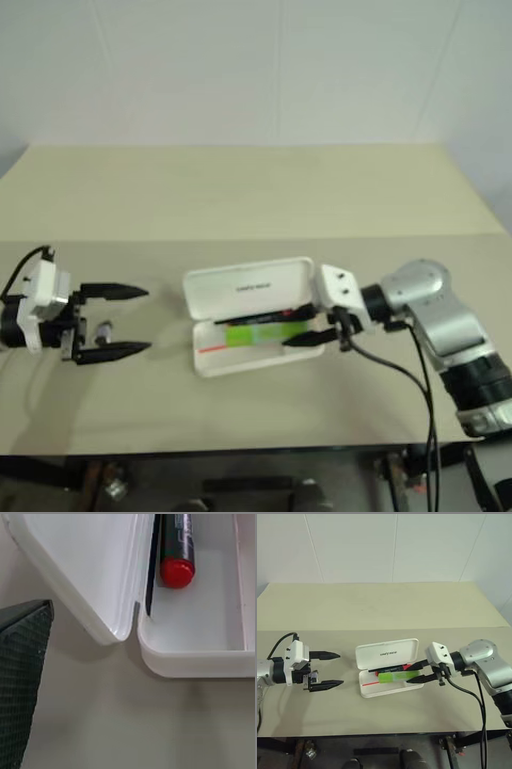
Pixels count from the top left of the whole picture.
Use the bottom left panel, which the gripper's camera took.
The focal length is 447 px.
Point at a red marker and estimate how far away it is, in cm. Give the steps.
Location: (175, 515)
Opposite edges: (160, 517), (190, 517)
Size in pixels = 190 - 160 = 30 px
Actual size ≈ 1.5 cm
Depth = focal length * actual size / size in pixels = 447 * 1.5 / 30 = 22.4 cm
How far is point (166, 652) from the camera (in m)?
0.196
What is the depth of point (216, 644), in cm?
19.7
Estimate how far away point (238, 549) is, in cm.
23.6
